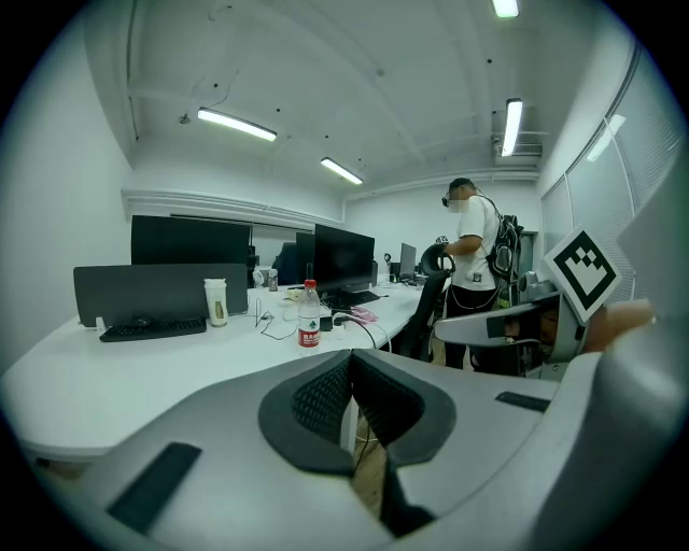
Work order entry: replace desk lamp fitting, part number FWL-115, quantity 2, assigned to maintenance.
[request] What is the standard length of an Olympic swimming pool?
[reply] An Olympic swimming pool is 50 metres long.
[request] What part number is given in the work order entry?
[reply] The part number given is FWL-115.
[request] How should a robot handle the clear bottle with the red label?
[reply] It should grip the bottle gently around its body and keep it upright, so that it is neither crushed nor tipped over.
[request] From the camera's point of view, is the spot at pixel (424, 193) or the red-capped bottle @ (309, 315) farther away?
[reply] Given the red-capped bottle @ (309, 315) and the spot at pixel (424, 193), the farther one from the lens is the spot at pixel (424, 193).
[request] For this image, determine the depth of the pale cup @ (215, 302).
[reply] Along the camera's viewing axis, the pale cup @ (215, 302) is 527 mm out.
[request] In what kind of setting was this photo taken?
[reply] The photo was taken in an office-like room with white walls and ceiling lights.
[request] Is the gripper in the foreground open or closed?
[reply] Closed or nearly closed.
